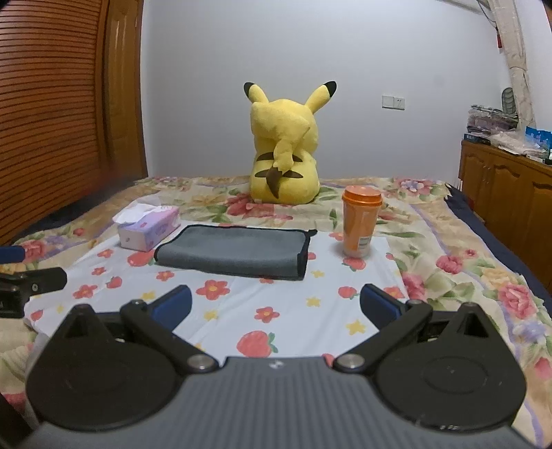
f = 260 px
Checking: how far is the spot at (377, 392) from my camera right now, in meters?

Roughly 0.044 m

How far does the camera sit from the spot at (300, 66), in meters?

Roughly 1.521 m

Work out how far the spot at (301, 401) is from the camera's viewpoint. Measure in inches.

Roughly 1.7 in

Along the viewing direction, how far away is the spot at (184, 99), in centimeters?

Roughly 172.6 cm

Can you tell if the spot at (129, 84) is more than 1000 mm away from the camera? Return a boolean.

True

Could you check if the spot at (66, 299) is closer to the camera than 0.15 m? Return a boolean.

False

